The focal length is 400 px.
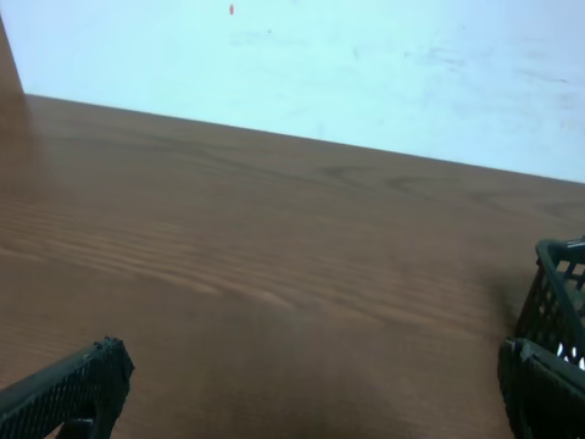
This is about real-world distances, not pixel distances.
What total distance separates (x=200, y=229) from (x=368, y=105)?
310 millimetres

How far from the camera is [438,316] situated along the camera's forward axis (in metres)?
0.333

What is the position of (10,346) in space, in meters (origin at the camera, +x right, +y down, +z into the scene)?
(-0.194, 0.088, 0.279)

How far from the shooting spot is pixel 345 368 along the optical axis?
11.21 inches

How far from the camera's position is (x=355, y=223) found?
1.433 ft

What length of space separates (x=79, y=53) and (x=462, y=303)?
63.4cm

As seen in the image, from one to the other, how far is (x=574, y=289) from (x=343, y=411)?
20.3 cm

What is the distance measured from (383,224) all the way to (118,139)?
38.0 cm

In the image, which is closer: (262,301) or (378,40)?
(262,301)

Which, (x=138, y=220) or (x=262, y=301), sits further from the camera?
(x=138, y=220)

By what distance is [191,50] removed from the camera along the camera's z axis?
574 mm

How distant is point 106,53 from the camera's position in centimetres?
60.2

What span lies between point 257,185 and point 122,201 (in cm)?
15.2

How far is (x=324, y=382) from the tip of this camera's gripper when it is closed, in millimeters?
198

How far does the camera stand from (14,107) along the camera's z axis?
0.615 metres

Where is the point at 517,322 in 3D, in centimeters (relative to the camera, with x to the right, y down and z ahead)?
(19.7, 9.0, 33.5)

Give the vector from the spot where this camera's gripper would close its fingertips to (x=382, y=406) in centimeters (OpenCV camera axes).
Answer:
(5.7, 9.2, 16.8)

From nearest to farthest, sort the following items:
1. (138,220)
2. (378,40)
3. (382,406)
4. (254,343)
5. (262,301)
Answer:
1. (382,406)
2. (254,343)
3. (262,301)
4. (138,220)
5. (378,40)

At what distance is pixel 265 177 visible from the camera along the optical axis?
505 mm

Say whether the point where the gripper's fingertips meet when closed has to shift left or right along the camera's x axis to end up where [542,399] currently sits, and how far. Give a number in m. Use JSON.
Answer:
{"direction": "right", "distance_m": 0.046}

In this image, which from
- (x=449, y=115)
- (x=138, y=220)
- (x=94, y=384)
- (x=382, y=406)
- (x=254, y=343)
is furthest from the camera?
(x=449, y=115)

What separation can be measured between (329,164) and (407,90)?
0.488 feet

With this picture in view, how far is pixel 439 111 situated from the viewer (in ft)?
1.805

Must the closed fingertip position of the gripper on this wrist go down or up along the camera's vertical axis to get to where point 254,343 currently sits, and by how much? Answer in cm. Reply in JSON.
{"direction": "down", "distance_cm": 5.9}

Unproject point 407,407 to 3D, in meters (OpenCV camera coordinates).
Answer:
(0.078, 0.128, 0.263)

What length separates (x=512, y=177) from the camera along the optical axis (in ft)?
1.869

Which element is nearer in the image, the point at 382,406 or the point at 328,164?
the point at 382,406
